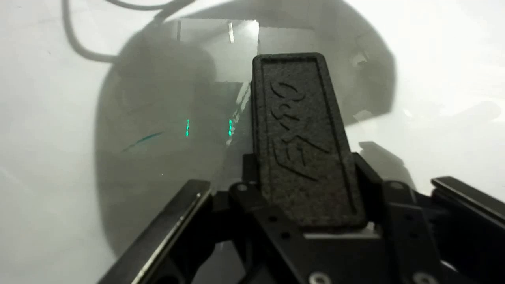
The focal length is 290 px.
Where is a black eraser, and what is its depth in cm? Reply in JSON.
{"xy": [302, 142], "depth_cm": 15.2}
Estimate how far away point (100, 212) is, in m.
0.180
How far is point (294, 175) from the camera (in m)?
0.141
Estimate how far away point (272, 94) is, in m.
0.171
